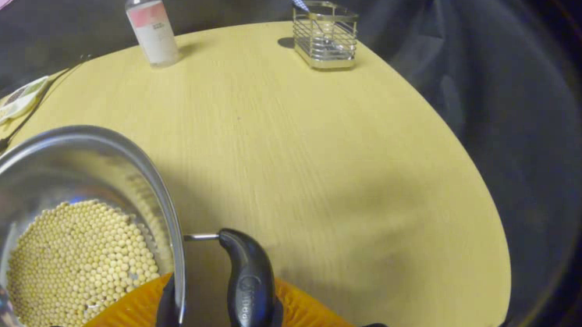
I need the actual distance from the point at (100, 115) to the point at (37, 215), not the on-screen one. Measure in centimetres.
Best guess: 19.4 cm.
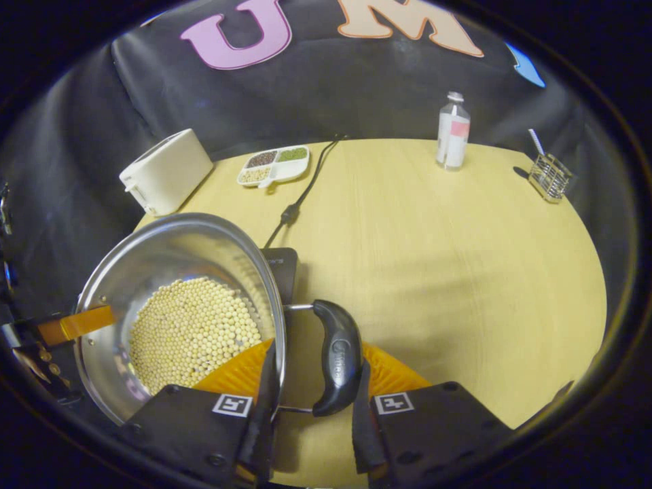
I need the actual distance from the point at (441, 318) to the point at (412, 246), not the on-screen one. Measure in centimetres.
Best guess: 11.8 cm.
